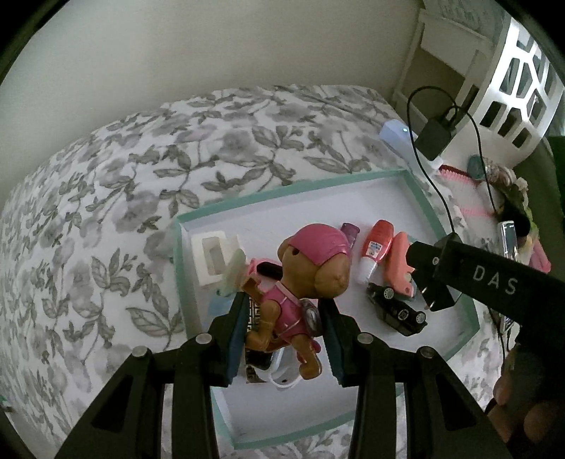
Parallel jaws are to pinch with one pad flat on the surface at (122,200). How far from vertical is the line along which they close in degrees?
Approx. 0 deg
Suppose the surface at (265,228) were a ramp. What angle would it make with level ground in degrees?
Approx. 0 deg
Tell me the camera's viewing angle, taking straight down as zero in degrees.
Approx. 27 deg
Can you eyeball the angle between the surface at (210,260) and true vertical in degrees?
Approx. 77 deg
